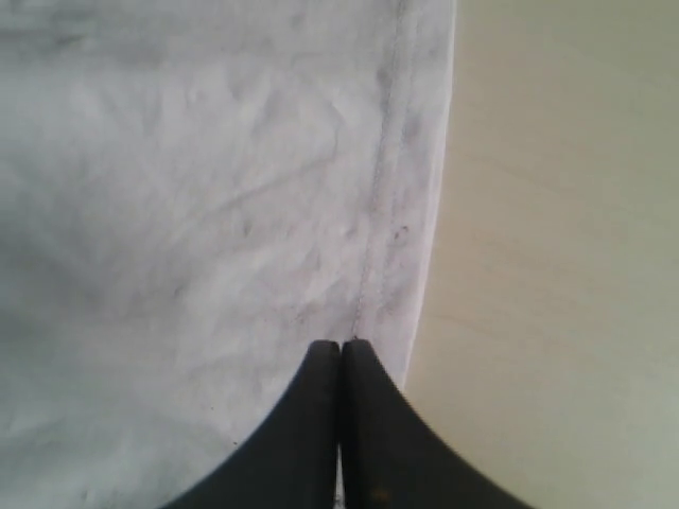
Prompt: I need to know if the surface at (x=307, y=408) is closer than 6 cm to the camera.
Response: No.

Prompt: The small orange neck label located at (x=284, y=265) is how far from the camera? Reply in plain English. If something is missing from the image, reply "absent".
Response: absent

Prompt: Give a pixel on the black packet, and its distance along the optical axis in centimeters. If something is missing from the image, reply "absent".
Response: absent

